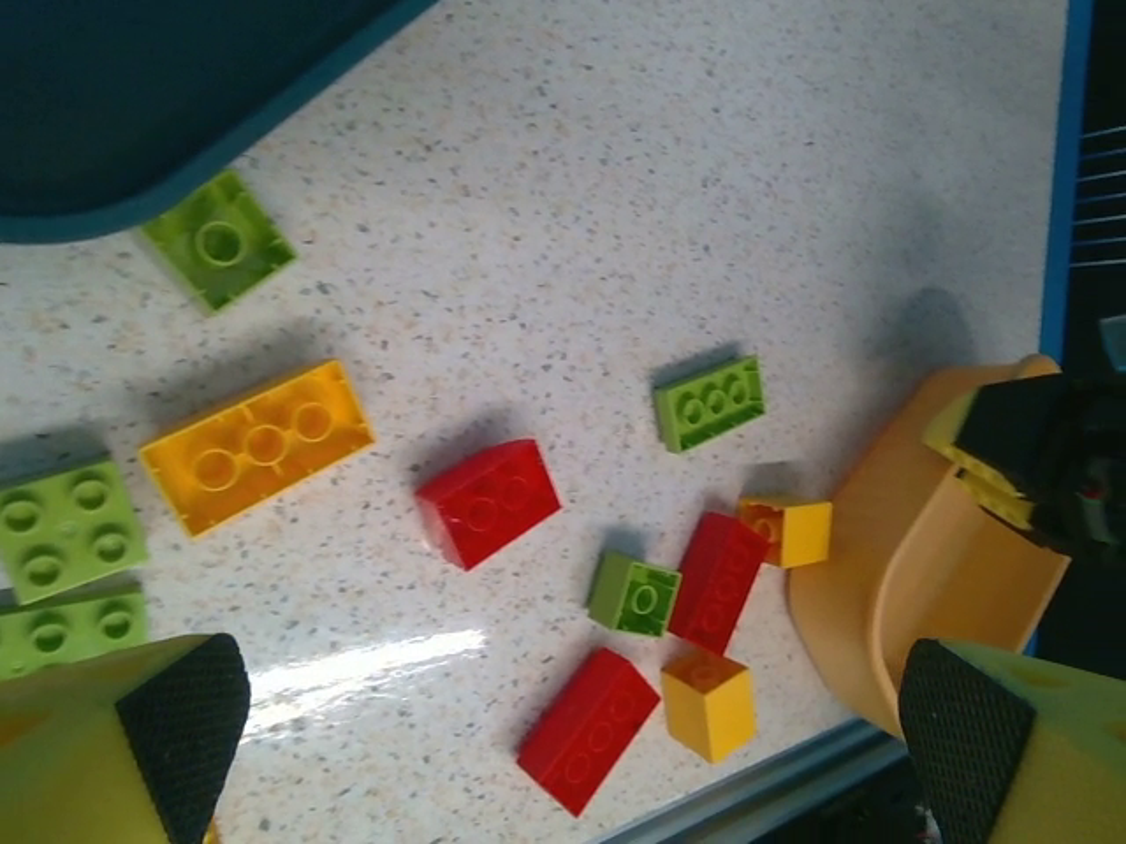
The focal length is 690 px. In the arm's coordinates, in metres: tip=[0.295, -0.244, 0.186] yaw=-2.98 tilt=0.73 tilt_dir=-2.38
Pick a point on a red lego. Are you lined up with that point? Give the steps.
Red lego: at (595, 716)
Where the gripper would land, going straight down: (289, 497)
Error right in the picture ≈ 0.123 m
Error up in the picture ≈ -0.110 m
Picture right, in the arm's axes = (cos(yaw), sin(yaw)) = (cos(-2.98), sin(-2.98)) = (-0.987, -0.161)
Picture up, in the arm's axes = (-sin(yaw), cos(yaw)) = (0.161, -0.987)
Move = error right · picture right + error up · picture up = 0.123 · (-0.987, -0.161) + (-0.110) · (0.161, -0.987) = (-0.139, 0.089) m
Goal = tip + move = (0.295, -0.244) + (-0.139, 0.089) = (0.156, -0.155) m
Length of the move = √((-0.139)² + 0.089²) = 0.165 m
Lined up (within 0.02 m)? 0.165 ≥ 0.02, so no
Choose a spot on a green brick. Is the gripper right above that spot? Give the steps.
Green brick: at (220, 241)
Where the gripper would land, going straight down: (289, 497)
Error right in the picture ≈ -0.018 m
Error up in the picture ≈ 0.078 m
Picture right, in the arm's axes = (cos(yaw), sin(yaw)) = (cos(-2.98), sin(-2.98)) = (-0.987, -0.161)
Picture up, in the arm's axes = (-sin(yaw), cos(yaw)) = (0.161, -0.987)
Move = error right · picture right + error up · picture up = -0.018 · (-0.987, -0.161) + 0.078 · (0.161, -0.987) = (0.030, -0.074) m
Goal = tip + move = (0.295, -0.244) + (0.030, -0.074) = (0.325, -0.318) m
Length of the move = √(0.030² + (-0.074)²) = 0.080 m
Lined up (within 0.02 m)? 0.080 ≥ 0.02, so no
